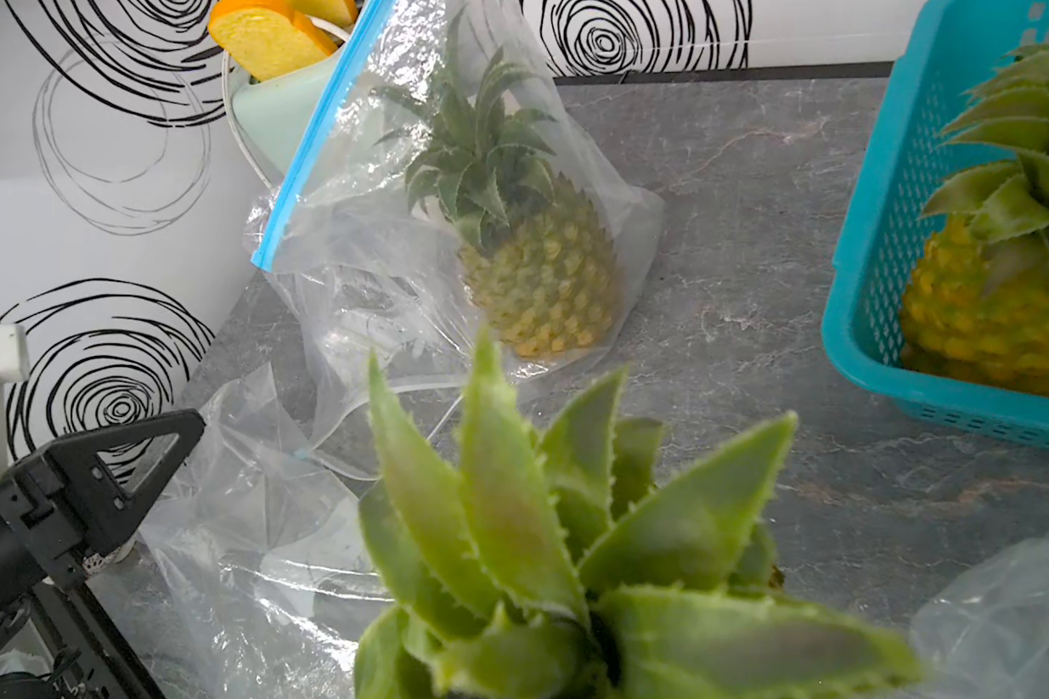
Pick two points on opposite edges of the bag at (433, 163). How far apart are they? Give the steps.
Actual size ≈ 23.1 cm
Edges: (261, 267), (555, 90)
Apparent size = √((555 − 261)² + (267 − 90)²) = 343 px
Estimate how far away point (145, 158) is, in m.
0.707
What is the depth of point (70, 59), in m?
0.630
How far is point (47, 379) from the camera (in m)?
0.681
